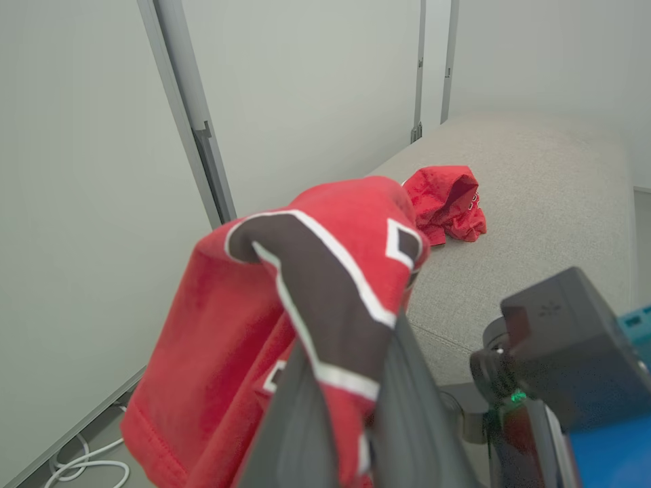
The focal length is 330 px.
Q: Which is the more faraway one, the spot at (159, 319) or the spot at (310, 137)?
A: the spot at (310, 137)
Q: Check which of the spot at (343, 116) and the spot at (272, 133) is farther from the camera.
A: the spot at (343, 116)
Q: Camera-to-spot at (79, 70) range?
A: 0.504 m
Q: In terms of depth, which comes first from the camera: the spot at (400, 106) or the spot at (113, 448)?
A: the spot at (113, 448)
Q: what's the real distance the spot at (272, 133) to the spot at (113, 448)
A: 0.749 m
